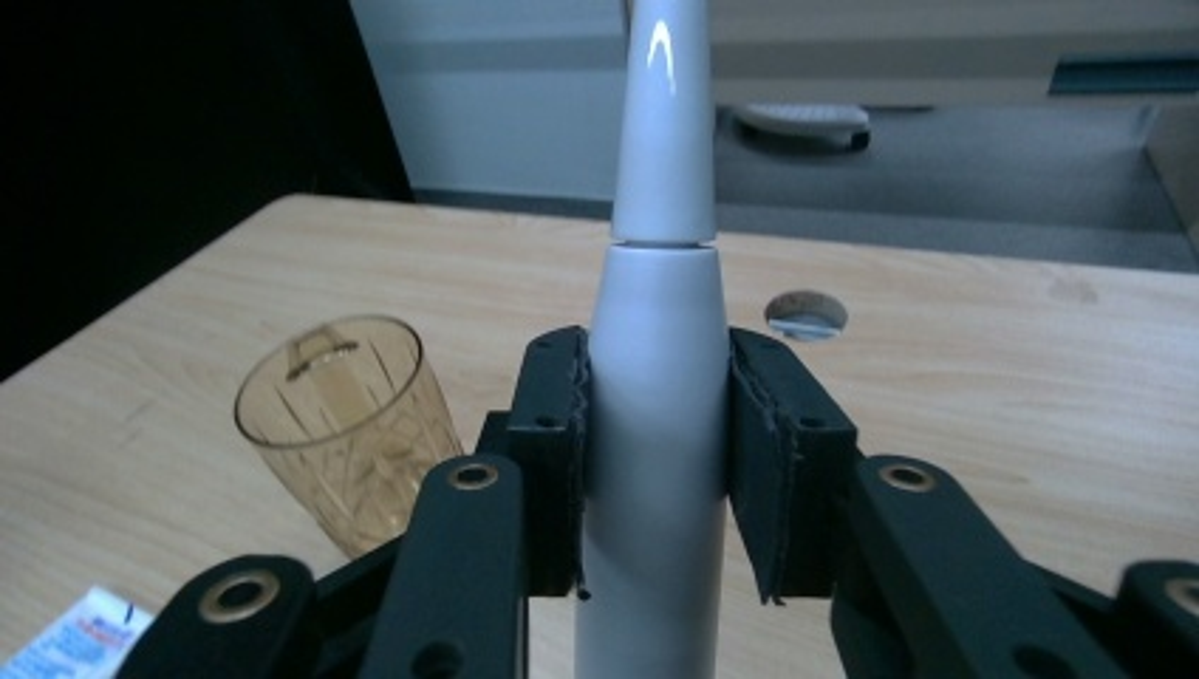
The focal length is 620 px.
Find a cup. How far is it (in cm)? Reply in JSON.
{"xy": [337, 408], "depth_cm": 29.4}
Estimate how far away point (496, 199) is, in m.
1.70
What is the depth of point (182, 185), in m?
1.25
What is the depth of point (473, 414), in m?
0.36
